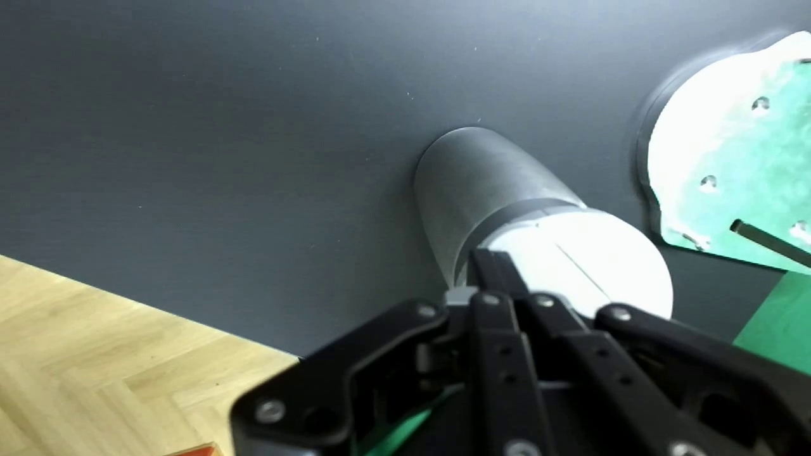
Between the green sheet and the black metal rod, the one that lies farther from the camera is the green sheet.
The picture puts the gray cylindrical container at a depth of 26.1 centimetres.
